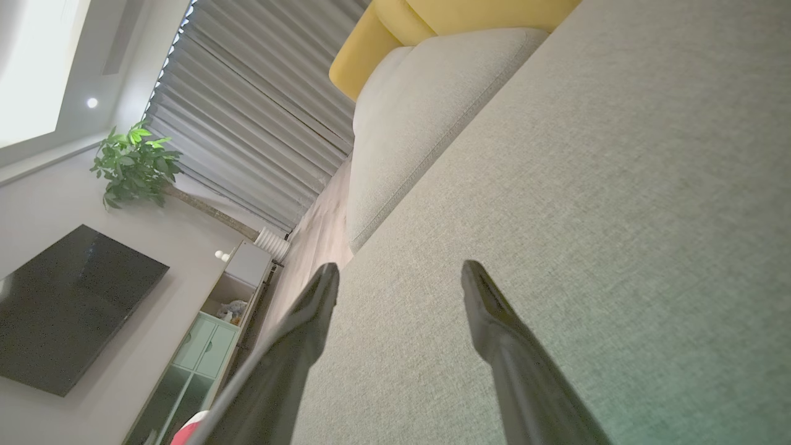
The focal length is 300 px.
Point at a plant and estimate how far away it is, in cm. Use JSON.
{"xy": [133, 163], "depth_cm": 260.3}
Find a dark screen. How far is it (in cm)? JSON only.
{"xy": [62, 309], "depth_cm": 185.5}
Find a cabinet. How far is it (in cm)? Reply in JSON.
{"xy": [211, 340], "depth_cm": 213.0}
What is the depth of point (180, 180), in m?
3.547
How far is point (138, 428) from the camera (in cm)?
175.3
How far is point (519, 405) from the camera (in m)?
0.064
